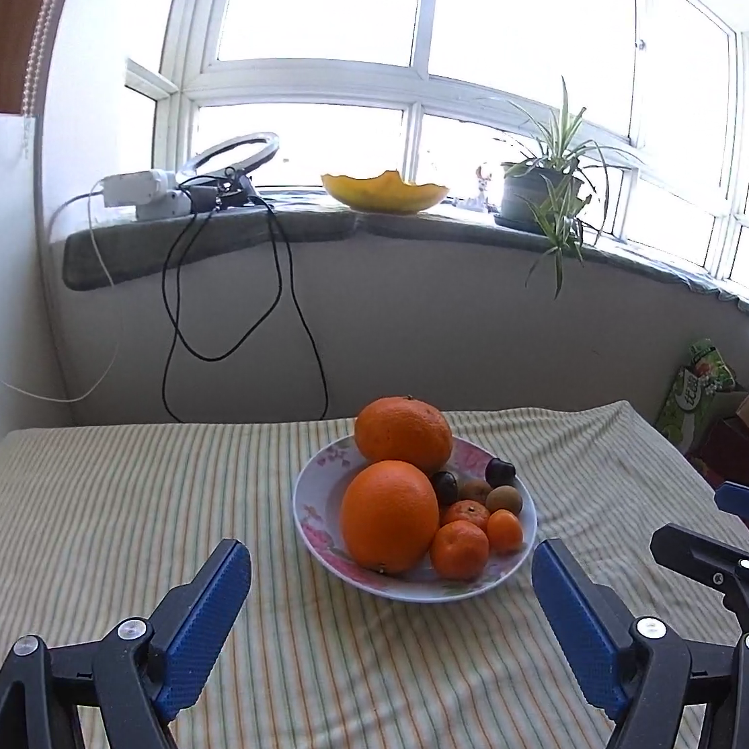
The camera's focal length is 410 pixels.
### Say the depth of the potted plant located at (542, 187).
19.0 in

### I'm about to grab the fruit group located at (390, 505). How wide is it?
2.4 in

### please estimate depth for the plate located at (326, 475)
12.6 in

